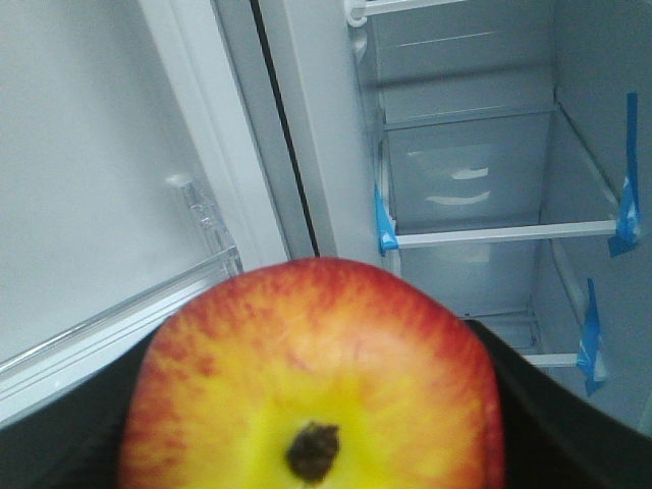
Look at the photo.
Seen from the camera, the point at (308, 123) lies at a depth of 372 millimetres.
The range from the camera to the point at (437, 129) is 869 millimetres.
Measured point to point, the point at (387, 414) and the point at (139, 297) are 280 millimetres apart.
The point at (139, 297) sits 323 millimetres from the camera.
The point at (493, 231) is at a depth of 600 millimetres.
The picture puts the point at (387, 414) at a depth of 75 millimetres.
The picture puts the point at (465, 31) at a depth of 796 millimetres.
